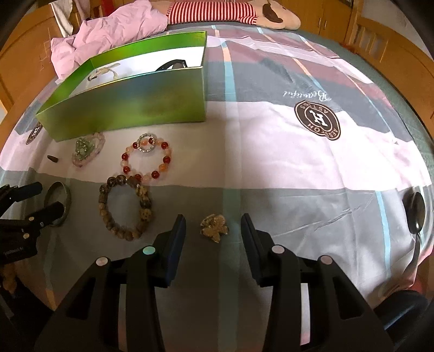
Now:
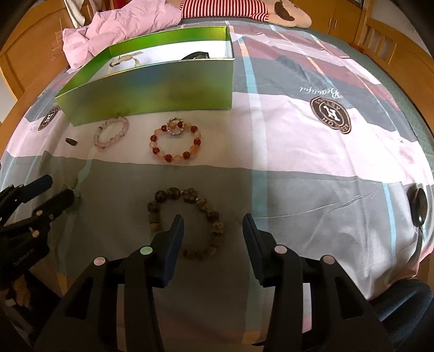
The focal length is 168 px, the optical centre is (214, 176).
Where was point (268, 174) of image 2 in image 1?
[242, 193]
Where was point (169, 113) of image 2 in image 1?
[143, 128]
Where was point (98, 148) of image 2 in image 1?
[76, 167]
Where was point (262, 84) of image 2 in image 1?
[242, 91]
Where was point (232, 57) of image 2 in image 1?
[201, 65]
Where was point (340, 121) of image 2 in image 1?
[327, 126]
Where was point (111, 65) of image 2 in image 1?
[89, 79]
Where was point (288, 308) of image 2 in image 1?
on the gripper
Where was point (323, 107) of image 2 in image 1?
[309, 112]
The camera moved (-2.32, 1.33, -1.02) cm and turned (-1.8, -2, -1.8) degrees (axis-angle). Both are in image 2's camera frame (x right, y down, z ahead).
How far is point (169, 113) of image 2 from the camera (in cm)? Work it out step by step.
In image 1: (143, 128)
Lens distortion: too large to triangulate
Depth by eye ≈ 20.2 cm
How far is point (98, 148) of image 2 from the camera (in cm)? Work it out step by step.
In image 1: (76, 167)
Lens distortion: too large to triangulate
Depth by eye ≈ 18.1 cm
